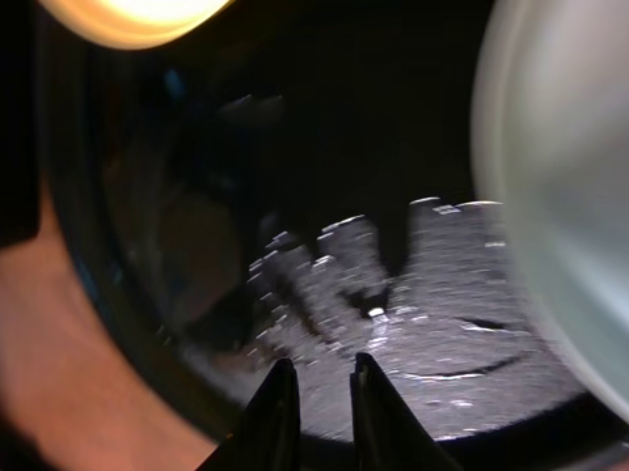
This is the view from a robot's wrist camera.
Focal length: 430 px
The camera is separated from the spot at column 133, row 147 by 24.4 centimeters.
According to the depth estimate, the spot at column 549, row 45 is 13.4 centimeters from the camera.
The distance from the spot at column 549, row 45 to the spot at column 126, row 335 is 26.8 centimeters.
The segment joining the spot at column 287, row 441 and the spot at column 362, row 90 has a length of 13.8 centimeters.
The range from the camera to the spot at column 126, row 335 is 27.0 centimeters.
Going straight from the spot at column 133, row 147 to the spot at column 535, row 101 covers 20.6 centimeters.
